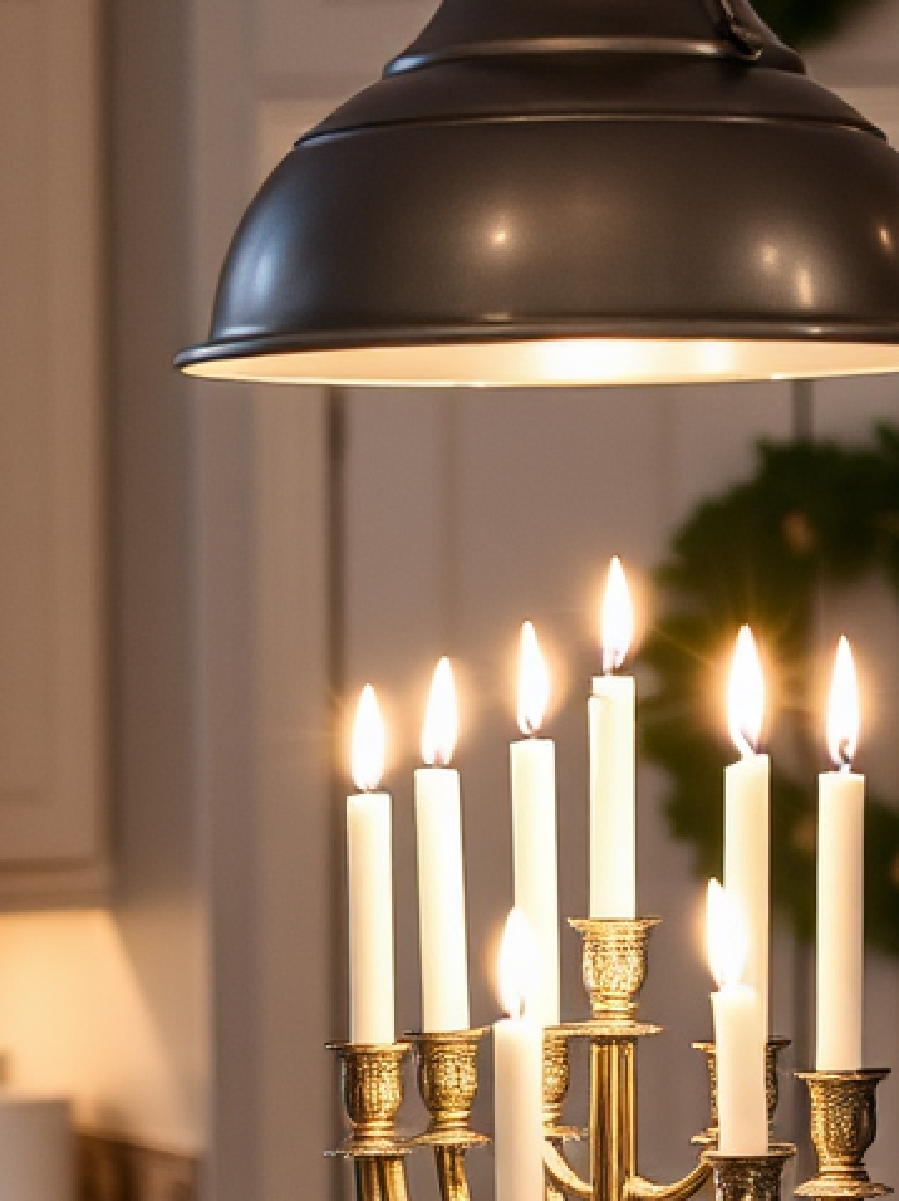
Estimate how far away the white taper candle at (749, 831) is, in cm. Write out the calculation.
Edge pixels: (747, 627), (747, 980)
Real size ≈ 13.8 cm
Apparent size = 980 − 627 = 353 px
Focal length ≈ 3820 px
Distance from the camera = focal length × real size / apparent size = 3820 × 13.8 / 353 = 149.3 cm
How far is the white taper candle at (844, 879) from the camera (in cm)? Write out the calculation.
Edge pixels: (841, 637), (838, 1071)
Real size ≈ 17.1 cm
Apparent size = √((841 − 838)² + (1071 − 637)²) = 434 px
Distance from the camera = focal length × real size / apparent size = 3820 × 17.1 / 434 = 150.5 cm
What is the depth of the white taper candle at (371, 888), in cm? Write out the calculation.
Edge pixels: (367, 685), (371, 1047)
Real size ≈ 14.7 cm
Apparent size = √((371 − 367)² + (1047 − 685)²) = 362 px
Distance from the camera = focal length × real size / apparent size = 3820 × 14.7 / 362 = 155.1 cm
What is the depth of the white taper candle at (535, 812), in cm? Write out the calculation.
Edge pixels: (535, 629), (545, 1001)
Real size ≈ 14.9 cm
Apparent size = √((545 − 535)² + (1001 − 629)²) = 372 px
Distance from the camera = focal length × real size / apparent size = 3820 × 14.9 / 372 = 153.0 cm
